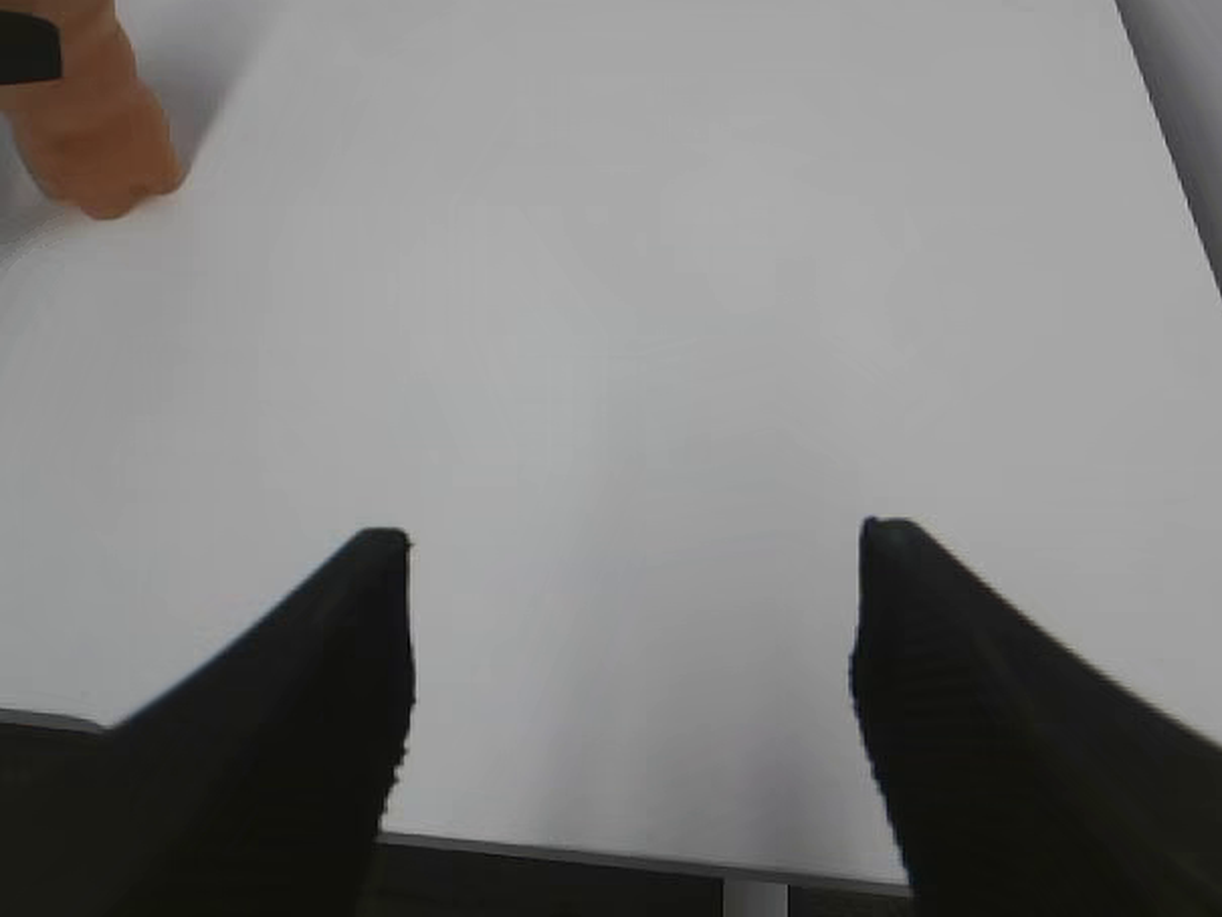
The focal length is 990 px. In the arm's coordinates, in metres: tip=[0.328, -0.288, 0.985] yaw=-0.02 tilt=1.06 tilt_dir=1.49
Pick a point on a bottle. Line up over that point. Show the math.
Bottle: pixel (91, 130)
Where the gripper would land: (555, 909)
Offset right in the image ≈ -0.202 m
Offset up in the image ≈ 0.284 m
Image right, in the arm's axes = (cos(yaw), sin(yaw)) = (cos(-0.02), sin(-0.02)) = (1.000, -0.020)
Image up, in the arm's axes = (-sin(yaw), cos(yaw)) = (0.020, 1.000)
Move = offset right × image right + offset up × image up = -0.202 × (1.000, -0.020) + 0.284 × (0.020, 1.000) = (-0.196, 0.288) m
New position = tip + move = (0.328, -0.288) + (-0.196, 0.288) = (0.132, 0.000) m
Length of the move = √((-0.196)² + 0.288²) = 0.348 m
Lined up before moving (within 0.02 m)? 0.348 ≥ 0.02, so no
